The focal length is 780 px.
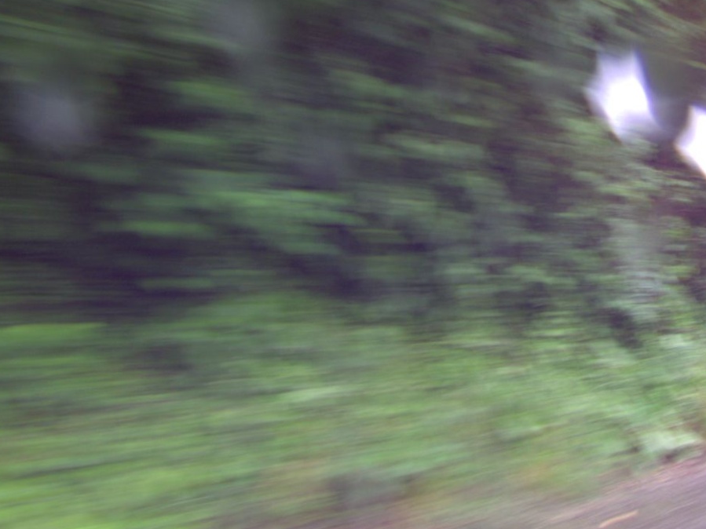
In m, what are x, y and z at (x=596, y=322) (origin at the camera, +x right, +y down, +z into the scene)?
(1.88, 0.43, 5.85)

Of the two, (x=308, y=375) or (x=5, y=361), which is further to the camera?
(x=308, y=375)

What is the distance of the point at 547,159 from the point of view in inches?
229

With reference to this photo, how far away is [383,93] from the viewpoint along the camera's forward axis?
4271 millimetres

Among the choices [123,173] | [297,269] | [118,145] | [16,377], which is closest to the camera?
[16,377]

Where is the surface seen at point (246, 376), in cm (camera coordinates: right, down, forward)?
(-53, 54, 397)

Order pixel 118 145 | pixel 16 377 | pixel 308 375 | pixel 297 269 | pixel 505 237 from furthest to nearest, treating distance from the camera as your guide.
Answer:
pixel 505 237 > pixel 297 269 > pixel 308 375 > pixel 118 145 > pixel 16 377

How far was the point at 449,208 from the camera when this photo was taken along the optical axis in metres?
5.21

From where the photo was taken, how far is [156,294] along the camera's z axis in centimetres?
396

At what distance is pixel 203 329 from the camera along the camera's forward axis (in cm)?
373

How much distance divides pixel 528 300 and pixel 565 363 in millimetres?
549

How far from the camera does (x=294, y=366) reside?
4.15 meters

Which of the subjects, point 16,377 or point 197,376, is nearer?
point 16,377

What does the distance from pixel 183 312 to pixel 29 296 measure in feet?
2.25

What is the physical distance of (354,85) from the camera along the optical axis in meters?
4.13

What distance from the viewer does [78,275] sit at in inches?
157

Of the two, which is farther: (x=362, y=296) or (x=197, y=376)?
(x=362, y=296)

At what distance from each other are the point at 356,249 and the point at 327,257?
33 cm

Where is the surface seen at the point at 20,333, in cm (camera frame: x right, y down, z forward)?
(-128, 26, 316)

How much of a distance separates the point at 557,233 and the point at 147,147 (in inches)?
130

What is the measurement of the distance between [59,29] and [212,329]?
1.49m

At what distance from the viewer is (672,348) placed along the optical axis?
5.52 meters

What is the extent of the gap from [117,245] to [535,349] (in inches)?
110
